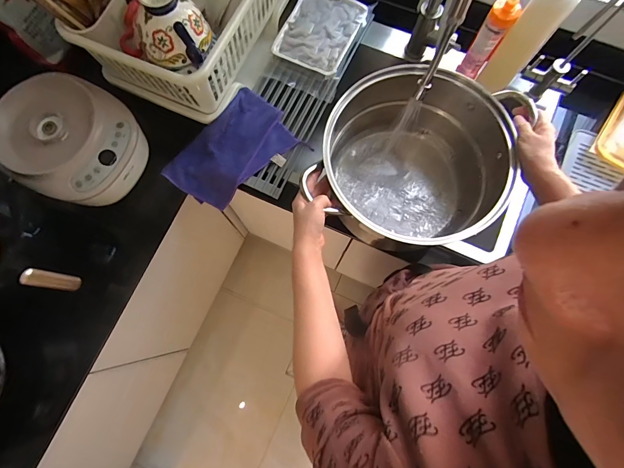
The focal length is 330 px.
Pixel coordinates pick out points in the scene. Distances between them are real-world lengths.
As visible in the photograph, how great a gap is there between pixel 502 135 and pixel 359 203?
0.893 ft

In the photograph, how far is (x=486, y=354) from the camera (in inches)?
9.27

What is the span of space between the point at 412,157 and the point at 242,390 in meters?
1.074

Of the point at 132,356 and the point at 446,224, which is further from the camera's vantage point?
the point at 132,356

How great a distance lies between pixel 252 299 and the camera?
4.480ft

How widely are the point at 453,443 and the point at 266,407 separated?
1253 mm

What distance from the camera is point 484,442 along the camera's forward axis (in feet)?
0.601

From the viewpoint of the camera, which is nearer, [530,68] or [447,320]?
[447,320]

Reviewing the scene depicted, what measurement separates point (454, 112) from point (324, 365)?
0.524 m

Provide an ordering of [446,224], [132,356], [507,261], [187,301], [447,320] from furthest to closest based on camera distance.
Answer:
[187,301] > [132,356] > [446,224] > [507,261] > [447,320]

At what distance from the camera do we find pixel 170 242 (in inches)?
49.04

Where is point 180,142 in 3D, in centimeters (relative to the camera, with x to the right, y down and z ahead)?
(-29.4, -20.4, 73.6)

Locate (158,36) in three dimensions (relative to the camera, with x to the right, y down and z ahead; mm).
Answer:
(-254, -324, 550)

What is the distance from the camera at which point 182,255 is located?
1.268m

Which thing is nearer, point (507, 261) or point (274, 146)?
point (507, 261)

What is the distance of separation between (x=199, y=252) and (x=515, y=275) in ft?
3.868

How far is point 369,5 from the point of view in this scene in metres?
0.787

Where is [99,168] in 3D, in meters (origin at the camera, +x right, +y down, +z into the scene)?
(-0.403, -0.123, 0.618)

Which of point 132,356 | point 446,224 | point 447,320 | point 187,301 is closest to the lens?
point 447,320

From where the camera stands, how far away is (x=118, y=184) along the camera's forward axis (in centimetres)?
64.8

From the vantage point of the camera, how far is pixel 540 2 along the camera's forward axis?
1.919ft

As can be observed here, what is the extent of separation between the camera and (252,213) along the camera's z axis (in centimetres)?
129.7

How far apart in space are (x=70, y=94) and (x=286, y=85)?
436mm
